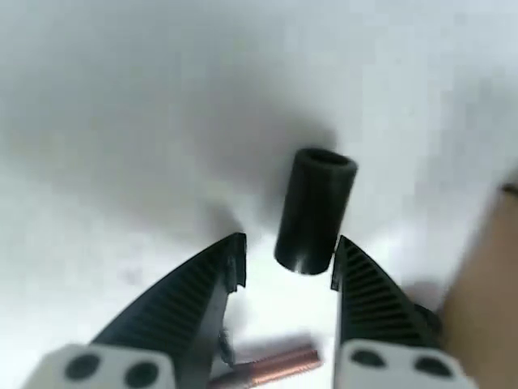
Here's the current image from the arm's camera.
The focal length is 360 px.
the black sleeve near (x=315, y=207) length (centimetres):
3.8
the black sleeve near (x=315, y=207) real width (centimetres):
1.8
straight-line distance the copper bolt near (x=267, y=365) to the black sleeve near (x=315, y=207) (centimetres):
6.8
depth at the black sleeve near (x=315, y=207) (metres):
0.104
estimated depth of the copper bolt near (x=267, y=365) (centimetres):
13.5
